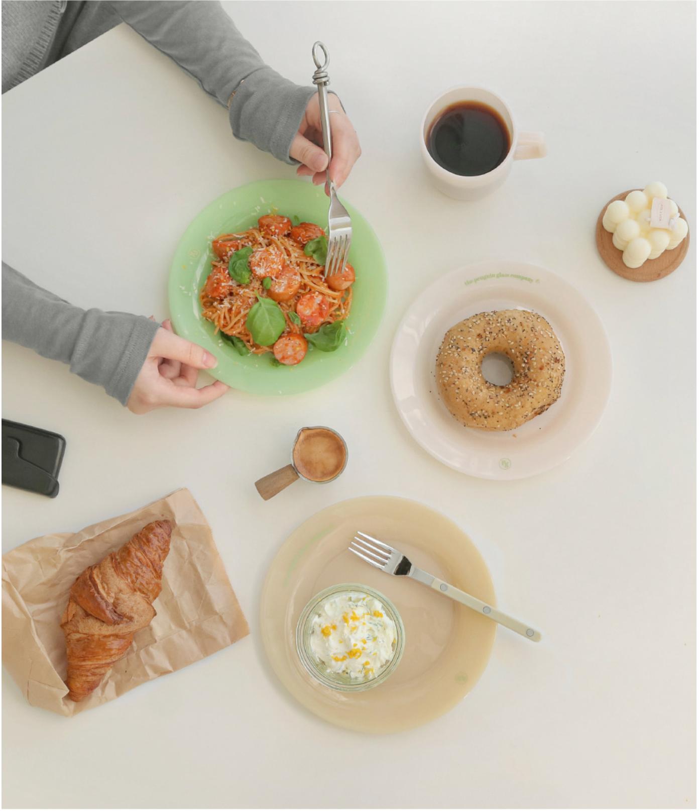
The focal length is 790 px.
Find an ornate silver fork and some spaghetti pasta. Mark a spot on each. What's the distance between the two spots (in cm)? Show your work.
Ornate silver fork: pixel (336, 207), depth ≈ 68.6 cm
Spaghetti pasta: pixel (272, 283), depth ≈ 70.0 cm
Gap across the image ≈ 8.6 cm
Depth gap = 70.0 − 68.6 = 1.4 cm
Distance = √(gap across the image² + depth gap²) = √(8.6² + 1.4²) = 8.7 cm
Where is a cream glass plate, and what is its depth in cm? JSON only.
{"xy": [419, 608], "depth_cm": 70.4}
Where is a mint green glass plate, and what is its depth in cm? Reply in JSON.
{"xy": [246, 217], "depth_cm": 73.2}
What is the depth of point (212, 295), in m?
0.70
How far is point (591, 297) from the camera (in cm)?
73.1
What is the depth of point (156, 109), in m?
0.74
